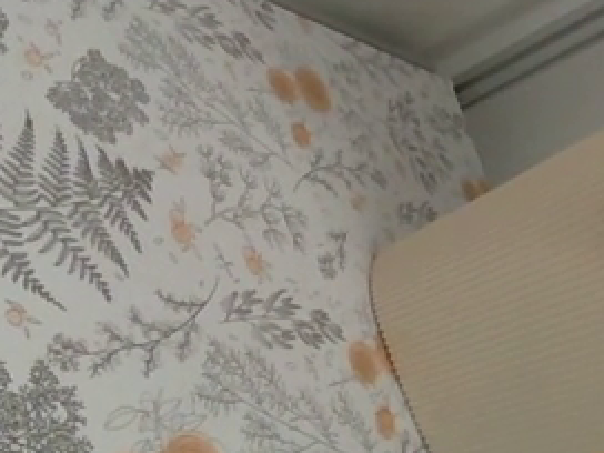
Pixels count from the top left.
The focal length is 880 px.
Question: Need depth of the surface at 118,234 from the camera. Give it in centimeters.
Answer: Roughly 44.1 cm

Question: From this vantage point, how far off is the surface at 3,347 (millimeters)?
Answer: Roughly 361 mm

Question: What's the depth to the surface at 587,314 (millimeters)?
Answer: Roughly 508 mm

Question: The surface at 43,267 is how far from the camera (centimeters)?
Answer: Roughly 39.4 cm

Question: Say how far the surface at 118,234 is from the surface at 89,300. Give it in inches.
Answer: Roughly 1.8 in

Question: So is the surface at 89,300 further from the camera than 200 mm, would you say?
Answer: Yes

